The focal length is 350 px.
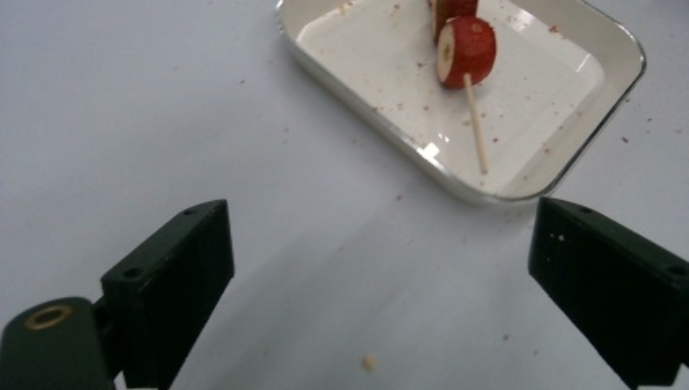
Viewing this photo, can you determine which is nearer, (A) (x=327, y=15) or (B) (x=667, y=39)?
(A) (x=327, y=15)

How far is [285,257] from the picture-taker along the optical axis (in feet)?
0.431

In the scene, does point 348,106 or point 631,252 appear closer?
point 631,252

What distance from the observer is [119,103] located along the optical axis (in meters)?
0.155

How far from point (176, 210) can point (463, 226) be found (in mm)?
115

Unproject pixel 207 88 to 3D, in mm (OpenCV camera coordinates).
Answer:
(-63, -49, 163)

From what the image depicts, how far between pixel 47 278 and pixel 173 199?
0.048 m

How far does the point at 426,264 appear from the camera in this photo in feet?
0.447

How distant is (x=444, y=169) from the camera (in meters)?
0.134

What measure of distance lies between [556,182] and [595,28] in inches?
4.75

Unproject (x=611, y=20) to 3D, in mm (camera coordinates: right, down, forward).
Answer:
(146, -94, 189)

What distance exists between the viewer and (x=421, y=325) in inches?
4.94

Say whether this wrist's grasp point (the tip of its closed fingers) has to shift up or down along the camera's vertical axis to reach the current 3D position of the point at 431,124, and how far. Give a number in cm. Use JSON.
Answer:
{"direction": "up", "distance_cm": 3.9}

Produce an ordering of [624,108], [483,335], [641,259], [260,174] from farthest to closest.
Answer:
[624,108], [260,174], [483,335], [641,259]

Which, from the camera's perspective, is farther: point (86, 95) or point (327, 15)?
point (327, 15)

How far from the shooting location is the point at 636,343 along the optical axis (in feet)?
0.216

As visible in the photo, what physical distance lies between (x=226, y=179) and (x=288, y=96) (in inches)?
2.01

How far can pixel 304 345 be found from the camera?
11.8 cm

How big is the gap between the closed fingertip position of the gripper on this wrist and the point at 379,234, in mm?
29

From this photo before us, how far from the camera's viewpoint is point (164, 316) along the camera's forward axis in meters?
0.065

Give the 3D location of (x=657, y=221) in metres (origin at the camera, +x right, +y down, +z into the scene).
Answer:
(0.141, 0.012, 0.157)

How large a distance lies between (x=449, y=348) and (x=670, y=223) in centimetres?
12.2

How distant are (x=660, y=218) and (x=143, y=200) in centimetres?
22.2

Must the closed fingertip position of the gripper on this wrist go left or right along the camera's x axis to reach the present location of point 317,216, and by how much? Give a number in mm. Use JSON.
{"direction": "left", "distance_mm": 21}

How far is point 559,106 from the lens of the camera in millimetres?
179

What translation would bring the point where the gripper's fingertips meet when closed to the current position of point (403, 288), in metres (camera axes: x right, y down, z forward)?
(0.012, 0.028, 0.019)

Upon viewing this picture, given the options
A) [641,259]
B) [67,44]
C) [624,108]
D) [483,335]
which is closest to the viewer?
[641,259]
